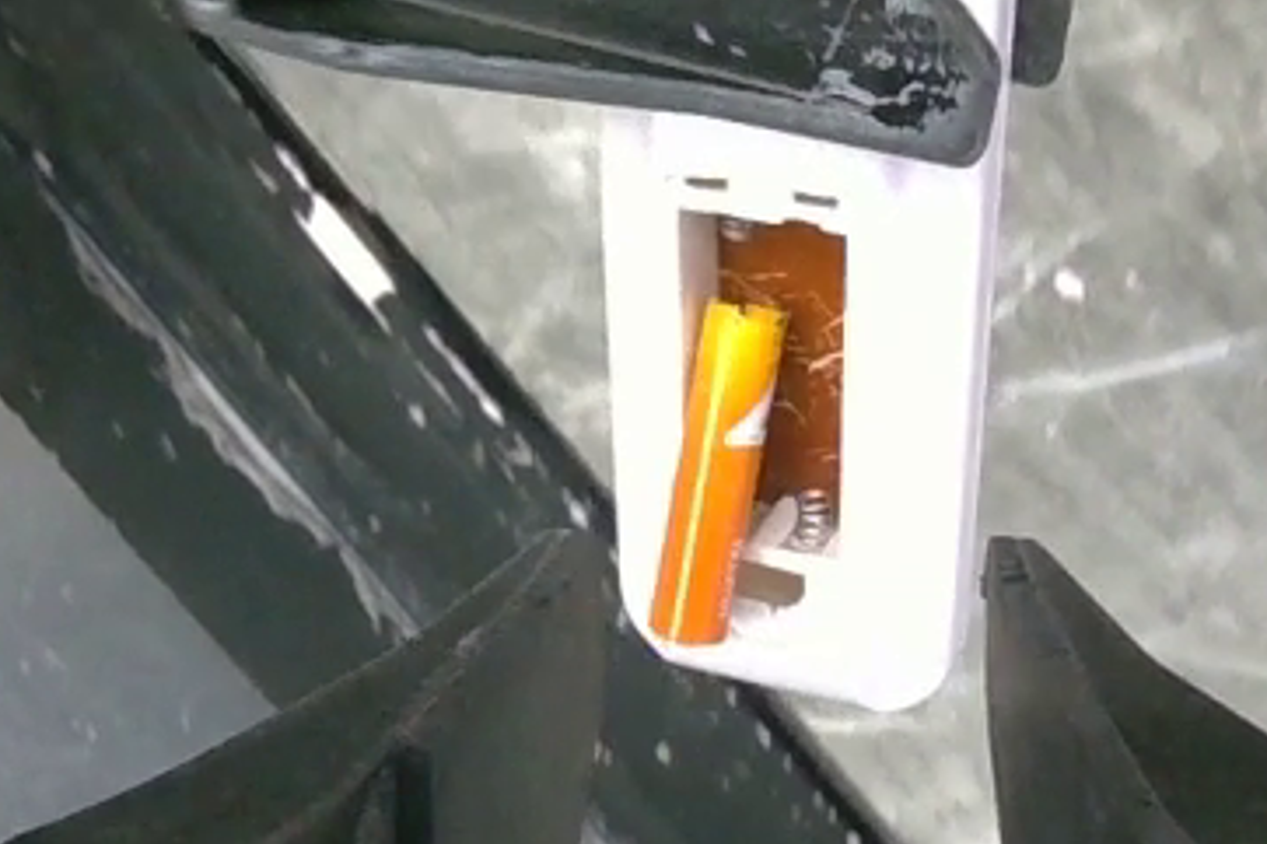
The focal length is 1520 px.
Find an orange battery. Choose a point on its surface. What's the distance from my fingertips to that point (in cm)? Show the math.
Where the fingertips would meet: pixel (784, 559), depth: about 14.9 cm
Orange battery: pixel (736, 355), depth: about 18.5 cm
Forward = object depth - fingertip depth = 18.5 - 14.9 = 3.6 cm
Right of the fingertips: about -0.7 cm
Down from the fingertips: about -2.0 cm
Distance = sqrt(forward^2 + right^2 + down^2) = sqrt(3.6^2 + (-0.7)^2 + (-2.0)^2) = 4.2 cm
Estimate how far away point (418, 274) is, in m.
0.410
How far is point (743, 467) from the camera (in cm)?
18.9
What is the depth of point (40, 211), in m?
0.416
